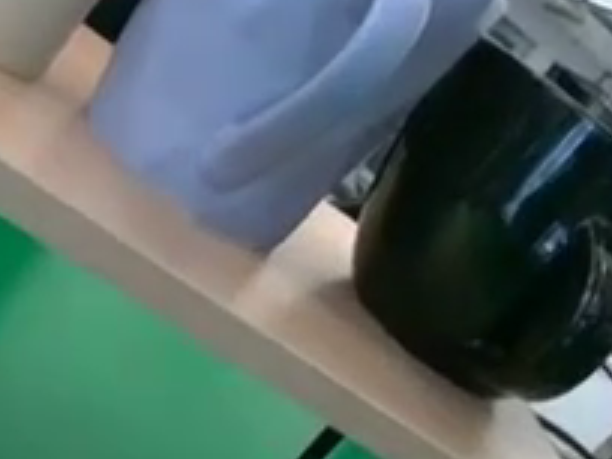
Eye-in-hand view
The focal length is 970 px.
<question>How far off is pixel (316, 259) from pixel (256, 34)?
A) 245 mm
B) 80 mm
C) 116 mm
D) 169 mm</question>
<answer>C</answer>
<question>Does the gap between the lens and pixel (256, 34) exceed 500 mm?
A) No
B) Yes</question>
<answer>A</answer>
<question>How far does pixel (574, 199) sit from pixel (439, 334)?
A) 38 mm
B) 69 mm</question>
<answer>B</answer>
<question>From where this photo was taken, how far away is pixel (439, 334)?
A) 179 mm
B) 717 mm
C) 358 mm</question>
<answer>C</answer>
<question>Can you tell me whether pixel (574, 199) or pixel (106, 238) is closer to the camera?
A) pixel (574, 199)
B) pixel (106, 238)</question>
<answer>B</answer>
